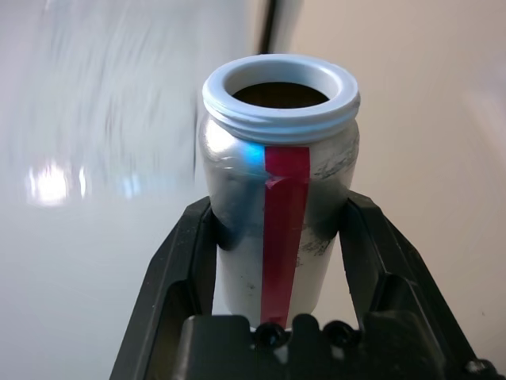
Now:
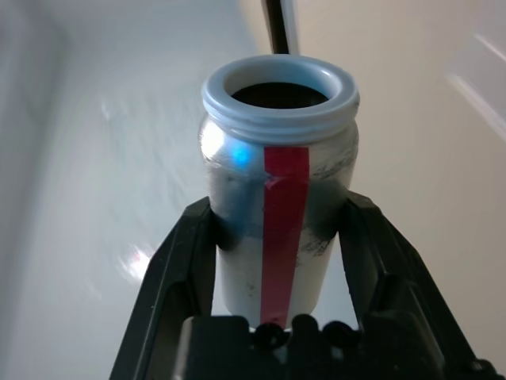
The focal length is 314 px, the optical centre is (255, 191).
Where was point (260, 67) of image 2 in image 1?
moved
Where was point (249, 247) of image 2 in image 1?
on the gripper
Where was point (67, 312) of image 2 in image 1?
out of view
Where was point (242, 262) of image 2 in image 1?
on the gripper
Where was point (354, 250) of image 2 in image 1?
on the gripper
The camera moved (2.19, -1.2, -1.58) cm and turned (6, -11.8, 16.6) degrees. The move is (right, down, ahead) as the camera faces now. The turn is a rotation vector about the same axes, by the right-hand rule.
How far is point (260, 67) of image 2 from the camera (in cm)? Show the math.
Same point in image 1: it moved, so can't triangulate
Depth by eye ≈ 9.7 cm
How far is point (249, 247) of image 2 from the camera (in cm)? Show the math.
Same point in image 1: it moves with the camera, so can't triangulate
Depth by eye ≈ 9.8 cm
